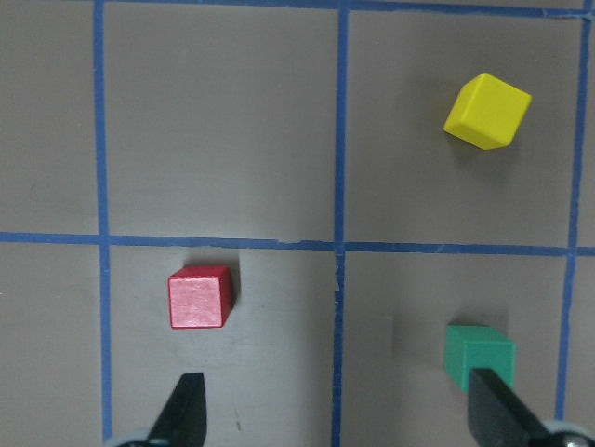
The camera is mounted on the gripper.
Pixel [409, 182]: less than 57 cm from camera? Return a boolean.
true
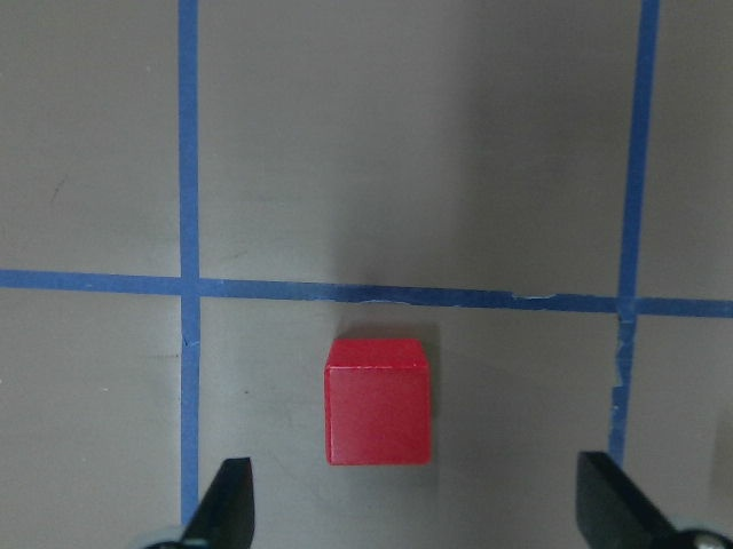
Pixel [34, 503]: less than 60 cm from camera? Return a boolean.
true
